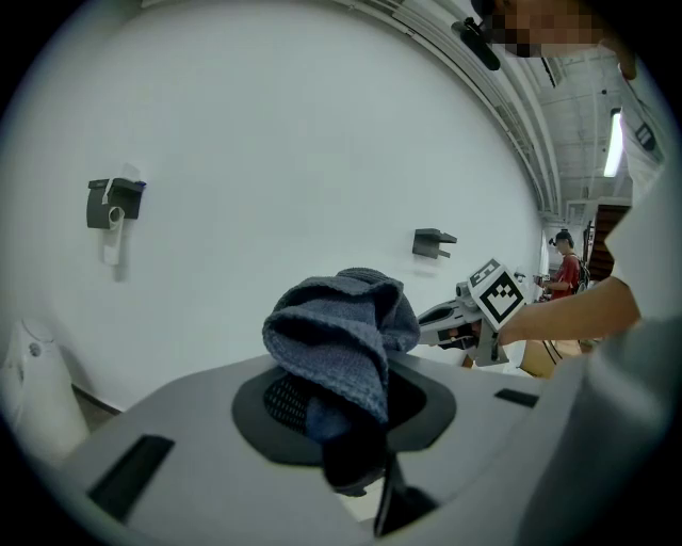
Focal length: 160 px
estimated depth of the cloth at pixel (341, 330)	0.073 meters
point (194, 308) camera distance	0.364 meters
point (315, 199) depth	0.449 meters
depth order point (387, 274) vs point (294, 181) - farther	Point (387, 274)
point (311, 175) depth (from camera)	0.433 meters
